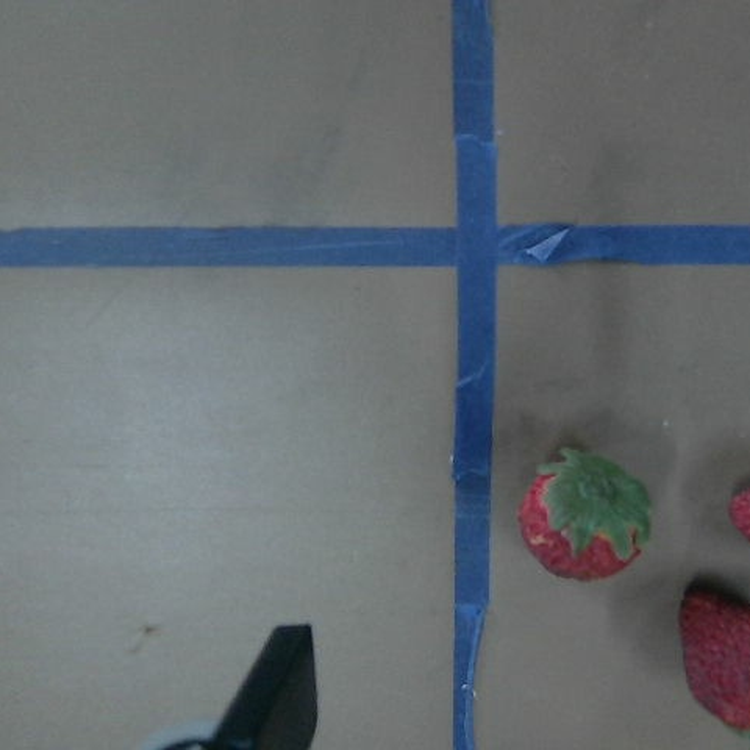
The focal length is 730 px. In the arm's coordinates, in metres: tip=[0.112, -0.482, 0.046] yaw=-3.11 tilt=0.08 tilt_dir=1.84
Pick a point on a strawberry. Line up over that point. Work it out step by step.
Strawberry: pixel (583, 514)
Going straight down, the gripper lands at: (516, 550)
Error right in the image ≈ 0.015 m
Error up in the image ≈ 0.021 m
Image right, in the arm's axes = (cos(yaw), sin(yaw)) = (cos(-3.11), sin(-3.11)) = (-1.000, -0.032)
Image up, in the arm's axes = (-sin(yaw), cos(yaw)) = (0.032, -1.000)
Move = error right × image right + error up × image up = 0.015 × (-1.000, -0.032) + 0.021 × (0.032, -1.000) = (-0.014, -0.021) m
New position = tip + move = (0.112, -0.482) + (-0.014, -0.021) = (0.098, -0.503) m
Length of the move = √((-0.014)² + (-0.021)²) = 0.025 m
Lined up before the move (within 0.02 m)? 0.025 ≥ 0.02, so no
